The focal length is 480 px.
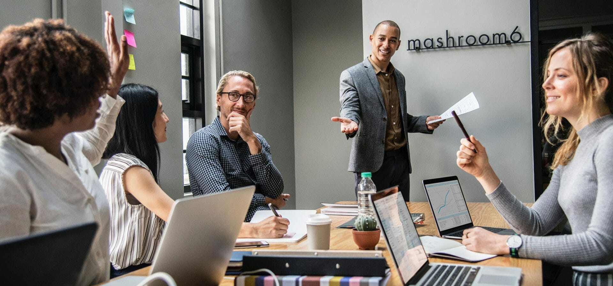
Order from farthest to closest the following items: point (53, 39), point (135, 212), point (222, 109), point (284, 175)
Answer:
point (284, 175) → point (222, 109) → point (135, 212) → point (53, 39)

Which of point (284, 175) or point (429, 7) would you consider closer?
point (429, 7)

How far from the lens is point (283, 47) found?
4918mm

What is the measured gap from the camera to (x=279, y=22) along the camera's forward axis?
4.84m

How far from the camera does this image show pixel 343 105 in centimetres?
316

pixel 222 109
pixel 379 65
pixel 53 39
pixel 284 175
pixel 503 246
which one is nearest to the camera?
pixel 53 39

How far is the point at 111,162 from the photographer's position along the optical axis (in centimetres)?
173

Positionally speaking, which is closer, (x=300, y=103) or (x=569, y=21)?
(x=569, y=21)

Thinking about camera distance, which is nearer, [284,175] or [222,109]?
[222,109]

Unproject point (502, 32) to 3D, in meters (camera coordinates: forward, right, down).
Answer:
(3.45, 1.40, -0.79)

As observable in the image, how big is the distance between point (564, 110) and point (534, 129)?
2114 mm

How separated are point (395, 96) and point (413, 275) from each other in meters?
2.32

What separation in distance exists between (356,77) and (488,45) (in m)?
1.05

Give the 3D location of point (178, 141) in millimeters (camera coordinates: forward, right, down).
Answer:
(3242, -857, -11)

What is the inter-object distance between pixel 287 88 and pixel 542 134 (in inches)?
98.7

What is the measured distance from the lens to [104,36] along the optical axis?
2.63 m

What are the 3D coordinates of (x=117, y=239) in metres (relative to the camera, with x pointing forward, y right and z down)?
(1.71, -0.67, 0.34)

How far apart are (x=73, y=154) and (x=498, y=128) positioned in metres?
3.01

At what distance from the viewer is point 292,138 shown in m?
5.15

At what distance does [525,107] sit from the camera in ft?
11.2

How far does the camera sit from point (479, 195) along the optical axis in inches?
139

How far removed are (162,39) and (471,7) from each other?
7.15 ft

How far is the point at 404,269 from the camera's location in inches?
40.1
